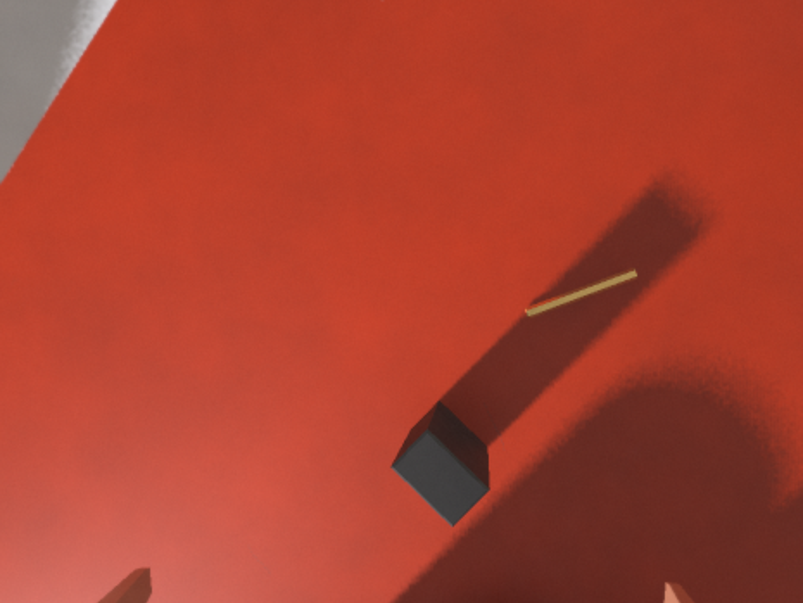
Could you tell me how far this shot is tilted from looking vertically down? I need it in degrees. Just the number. 8
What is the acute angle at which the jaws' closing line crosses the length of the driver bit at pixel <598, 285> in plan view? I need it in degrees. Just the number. 22
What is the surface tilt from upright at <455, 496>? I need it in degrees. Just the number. 90
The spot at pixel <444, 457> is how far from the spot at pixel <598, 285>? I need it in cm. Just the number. 8.7
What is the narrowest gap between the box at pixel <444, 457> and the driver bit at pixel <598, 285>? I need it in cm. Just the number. 4.5
